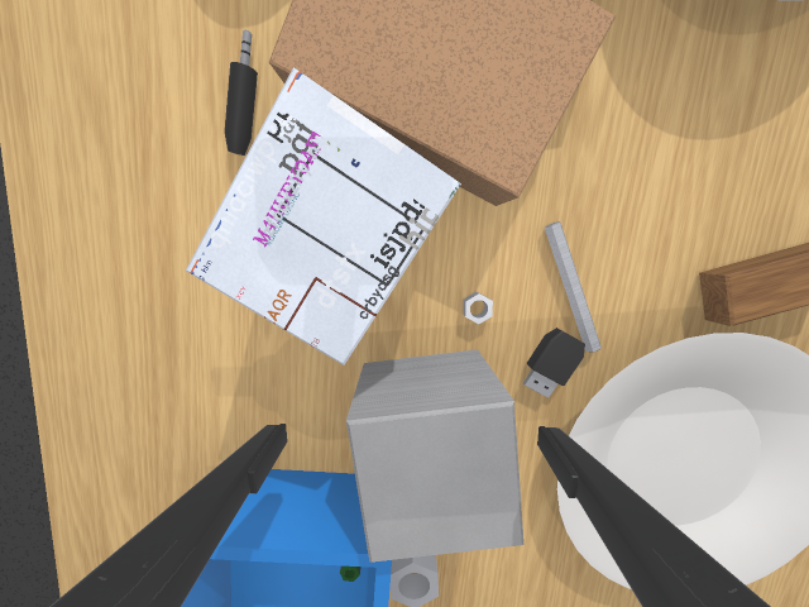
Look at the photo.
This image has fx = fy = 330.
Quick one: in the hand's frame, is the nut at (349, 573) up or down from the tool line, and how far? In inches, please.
Down: 4.5 inches
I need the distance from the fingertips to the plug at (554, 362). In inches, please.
3.2 inches
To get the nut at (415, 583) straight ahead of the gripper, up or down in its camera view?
Down
